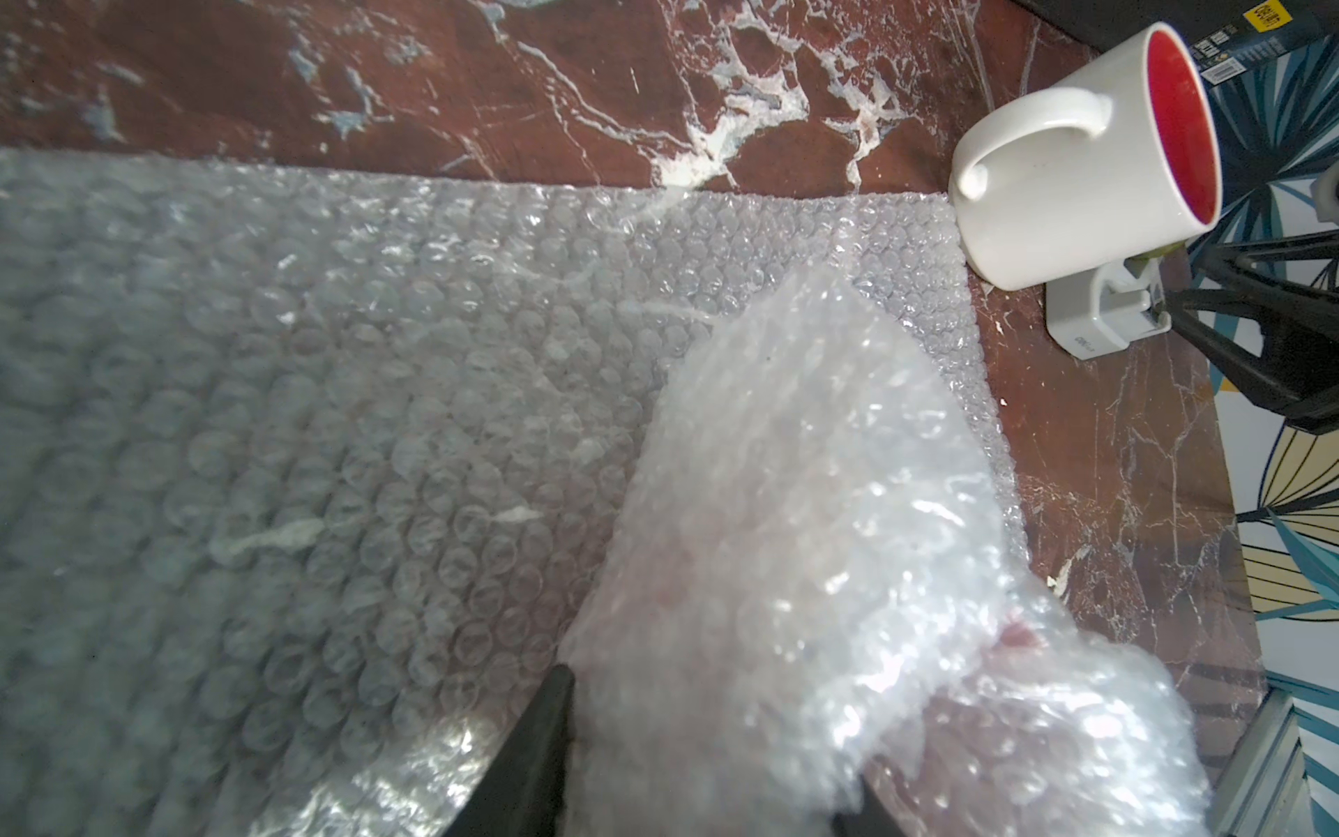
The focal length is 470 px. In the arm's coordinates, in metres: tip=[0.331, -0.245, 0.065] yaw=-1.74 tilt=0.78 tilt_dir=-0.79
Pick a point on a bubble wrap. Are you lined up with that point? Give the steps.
Bubble wrap: pixel (332, 379)
Going straight down, the gripper lands at: (583, 622)
Gap right in the image ≈ -0.065 m
Gap up in the image ≈ 0.061 m
Image right, in the arm's axes = (cos(yaw), sin(yaw)) = (cos(-1.74), sin(-1.74)) = (-0.168, -0.986)
Image up, in the arm's axes = (-sin(yaw), cos(yaw)) = (0.986, -0.168)
Move = gap right · image right + gap up · image up = -0.065 · (-0.168, -0.986) + 0.061 · (0.986, -0.168) = (0.071, 0.054) m
New position = tip + move = (0.331, -0.245) + (0.071, 0.054) = (0.402, -0.191) m
Length of the move = √(0.071² + 0.054²) = 0.089 m
Lined up (within 0.02 m)? 0.089 ≥ 0.02, so no
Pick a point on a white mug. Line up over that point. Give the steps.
White mug: pixel (1085, 172)
Going straight down, the gripper lands at: (583, 622)
Gap right in the image ≈ 0.196 m
Gap up in the image ≈ 0.160 m
Image right, in the arm's axes = (cos(yaw), sin(yaw)) = (cos(-1.74), sin(-1.74)) = (-0.168, -0.986)
Image up, in the arm's axes = (-sin(yaw), cos(yaw)) = (0.986, -0.168)
Move = gap right · image right + gap up · image up = 0.196 · (-0.168, -0.986) + 0.160 · (0.986, -0.168) = (0.125, -0.220) m
New position = tip + move = (0.331, -0.245) + (0.125, -0.220) = (0.456, -0.465) m
Length of the move = √(0.125² + (-0.220)²) = 0.253 m
Already lined up (within 0.02 m)? 0.253 ≥ 0.02, so no
